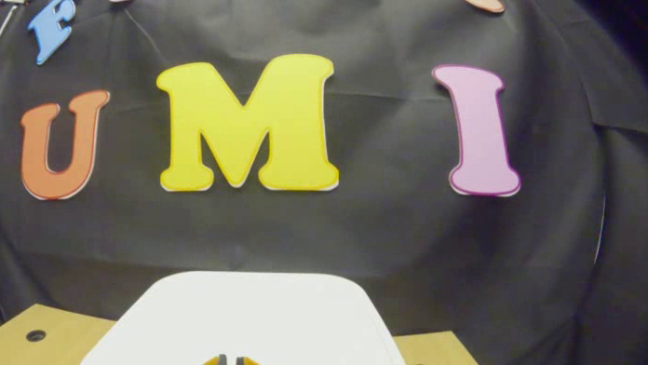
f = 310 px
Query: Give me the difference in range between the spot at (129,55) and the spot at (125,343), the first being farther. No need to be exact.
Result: About 39 centimeters.
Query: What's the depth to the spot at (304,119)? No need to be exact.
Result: About 56 centimeters.
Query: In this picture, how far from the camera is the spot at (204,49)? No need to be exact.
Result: About 54 centimeters.
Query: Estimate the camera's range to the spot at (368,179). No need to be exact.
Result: About 56 centimeters.
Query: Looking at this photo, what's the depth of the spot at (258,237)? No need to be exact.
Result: About 55 centimeters.
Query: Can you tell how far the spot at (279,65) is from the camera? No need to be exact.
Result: About 56 centimeters.
